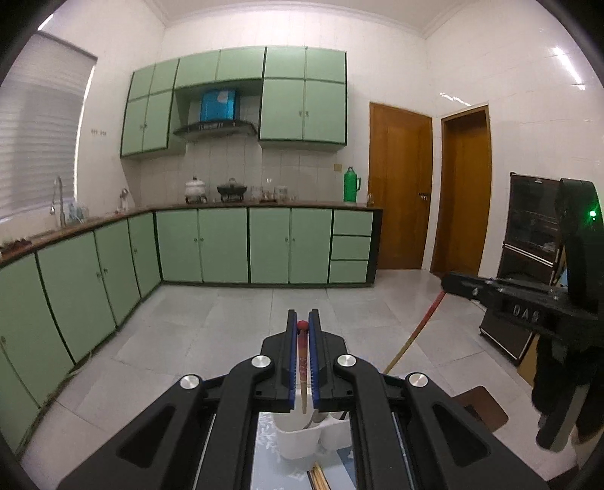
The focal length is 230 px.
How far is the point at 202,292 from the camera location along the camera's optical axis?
6.472 ft

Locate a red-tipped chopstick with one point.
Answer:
(302,362)

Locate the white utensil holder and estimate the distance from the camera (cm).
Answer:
[295,437], 25.0 cm

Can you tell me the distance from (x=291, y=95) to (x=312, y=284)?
5.827ft

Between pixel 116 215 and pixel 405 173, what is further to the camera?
pixel 405 173

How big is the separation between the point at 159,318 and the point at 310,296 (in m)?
1.281

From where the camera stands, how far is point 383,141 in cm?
230.6

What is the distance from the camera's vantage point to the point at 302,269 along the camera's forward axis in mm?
2104

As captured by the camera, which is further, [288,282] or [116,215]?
[288,282]

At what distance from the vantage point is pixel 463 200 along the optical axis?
214.2 centimetres

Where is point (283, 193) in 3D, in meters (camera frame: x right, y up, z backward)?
(-0.166, 0.559, -2.005)

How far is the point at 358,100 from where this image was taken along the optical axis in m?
2.141

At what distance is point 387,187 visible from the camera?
2.475 metres

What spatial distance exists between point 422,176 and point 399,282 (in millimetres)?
1345

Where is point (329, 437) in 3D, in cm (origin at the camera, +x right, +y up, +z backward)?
(4.4, -28.9, -28.4)

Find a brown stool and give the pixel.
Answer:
(479,407)

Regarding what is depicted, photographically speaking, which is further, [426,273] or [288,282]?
[426,273]

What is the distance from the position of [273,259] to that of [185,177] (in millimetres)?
1414

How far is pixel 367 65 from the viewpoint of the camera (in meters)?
1.986

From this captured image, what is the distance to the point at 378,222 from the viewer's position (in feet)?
6.608
